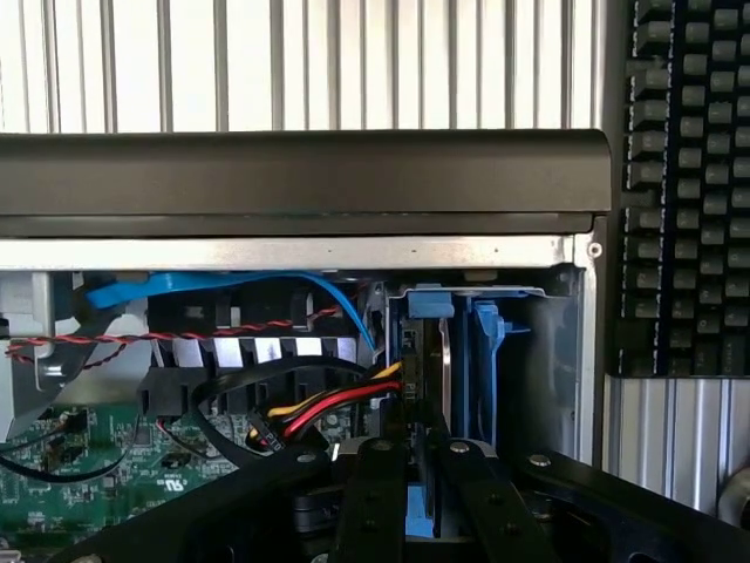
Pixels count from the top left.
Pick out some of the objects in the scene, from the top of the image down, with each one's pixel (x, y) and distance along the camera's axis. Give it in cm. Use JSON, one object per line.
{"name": "blue flat cable", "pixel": [116, 293], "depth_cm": 17.4}
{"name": "black keyboard", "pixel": [684, 307], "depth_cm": 29.4}
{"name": "black power cable", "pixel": [325, 363], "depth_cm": 23.1}
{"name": "black power cable", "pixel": [21, 470], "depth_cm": 29.9}
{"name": "green circuit board", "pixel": [35, 517], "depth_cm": 32.2}

